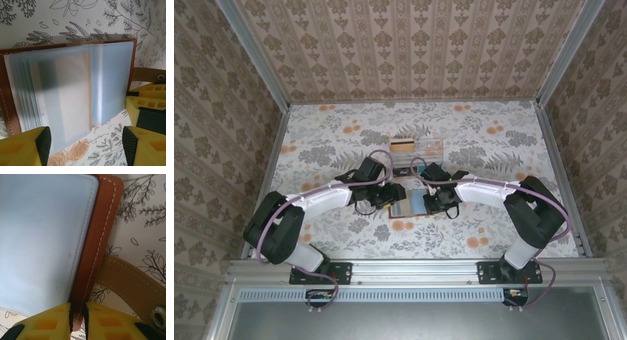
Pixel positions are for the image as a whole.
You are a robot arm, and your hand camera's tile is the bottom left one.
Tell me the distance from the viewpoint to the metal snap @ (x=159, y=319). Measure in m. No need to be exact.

0.07 meters

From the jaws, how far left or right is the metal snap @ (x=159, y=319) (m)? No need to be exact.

Right by 0.04 meters

